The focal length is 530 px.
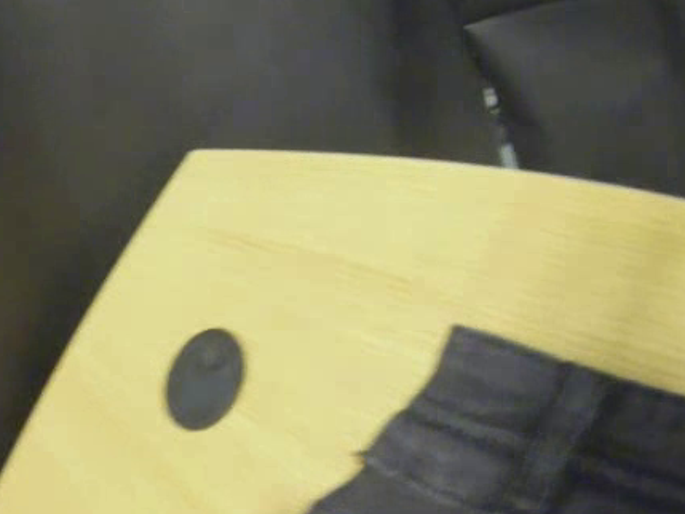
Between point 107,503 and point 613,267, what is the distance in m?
0.27

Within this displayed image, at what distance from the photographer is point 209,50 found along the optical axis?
1.244 ft

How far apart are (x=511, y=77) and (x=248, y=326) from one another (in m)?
0.61

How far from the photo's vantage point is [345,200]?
0.25 m

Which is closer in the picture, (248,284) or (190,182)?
(248,284)

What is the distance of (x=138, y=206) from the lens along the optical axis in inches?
14.59

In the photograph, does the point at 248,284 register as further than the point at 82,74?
No

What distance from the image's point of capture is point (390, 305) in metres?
0.20

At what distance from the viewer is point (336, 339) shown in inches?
8.26

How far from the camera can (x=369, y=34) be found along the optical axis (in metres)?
0.45

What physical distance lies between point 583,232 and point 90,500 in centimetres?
28.1

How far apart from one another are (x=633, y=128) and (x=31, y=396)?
84.5 cm

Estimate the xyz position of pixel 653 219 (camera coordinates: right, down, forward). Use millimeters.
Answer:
(116, -20, 165)

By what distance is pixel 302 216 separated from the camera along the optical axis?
0.27 m

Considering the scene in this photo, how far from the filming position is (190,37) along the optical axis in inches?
14.42

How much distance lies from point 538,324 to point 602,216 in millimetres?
55

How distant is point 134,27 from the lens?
1.100 feet

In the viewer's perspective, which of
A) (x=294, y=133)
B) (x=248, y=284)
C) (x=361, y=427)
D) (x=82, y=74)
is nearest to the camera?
(x=361, y=427)

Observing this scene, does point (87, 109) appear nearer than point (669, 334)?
No

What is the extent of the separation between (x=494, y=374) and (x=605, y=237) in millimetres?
71

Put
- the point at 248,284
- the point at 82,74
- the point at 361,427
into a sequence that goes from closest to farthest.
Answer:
the point at 361,427 < the point at 248,284 < the point at 82,74

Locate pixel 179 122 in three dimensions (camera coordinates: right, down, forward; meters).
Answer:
(-0.123, -0.125, 0.379)

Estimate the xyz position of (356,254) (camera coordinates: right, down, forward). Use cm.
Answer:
(0.7, -0.1, 23.0)
